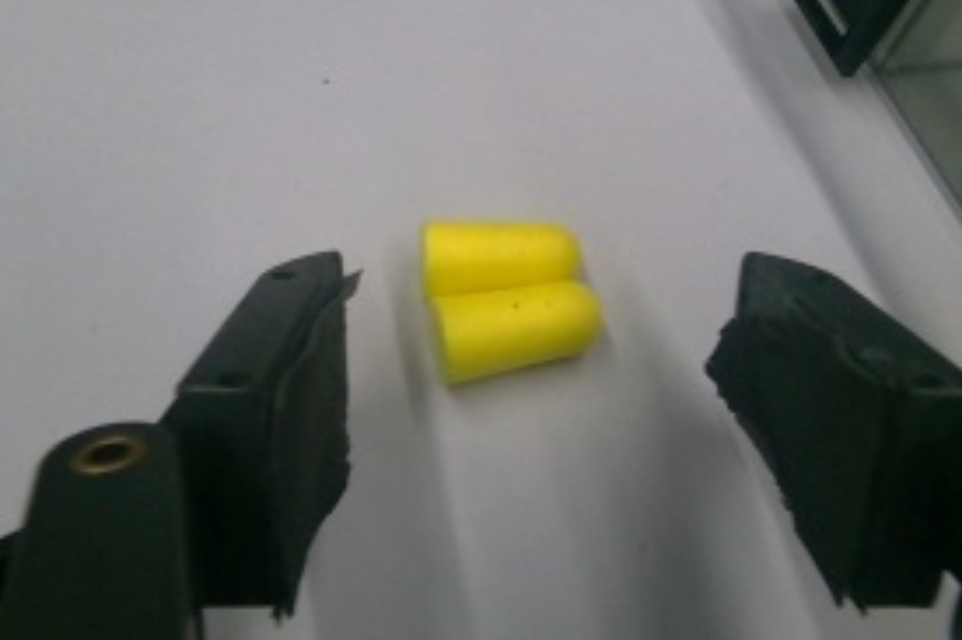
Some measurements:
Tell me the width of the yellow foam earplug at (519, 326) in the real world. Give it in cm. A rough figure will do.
1 centimetre
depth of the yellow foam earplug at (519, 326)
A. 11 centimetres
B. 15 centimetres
A.
